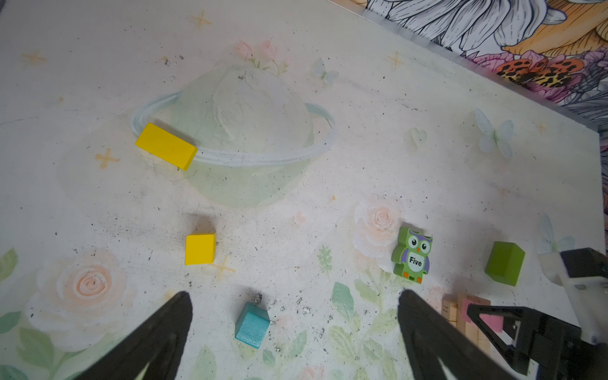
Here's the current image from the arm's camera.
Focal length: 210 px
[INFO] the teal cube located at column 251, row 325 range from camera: 25 cm
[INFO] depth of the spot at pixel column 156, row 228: 26 cm
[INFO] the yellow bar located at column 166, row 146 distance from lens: 26 cm
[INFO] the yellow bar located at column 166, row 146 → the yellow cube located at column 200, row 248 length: 12 cm
